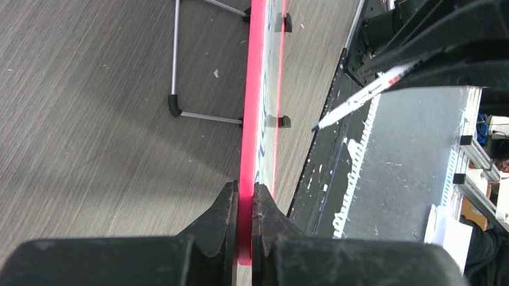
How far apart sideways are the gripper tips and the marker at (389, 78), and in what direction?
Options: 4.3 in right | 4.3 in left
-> 4.3 in right
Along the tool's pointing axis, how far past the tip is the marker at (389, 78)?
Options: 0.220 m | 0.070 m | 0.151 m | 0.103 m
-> 0.103 m
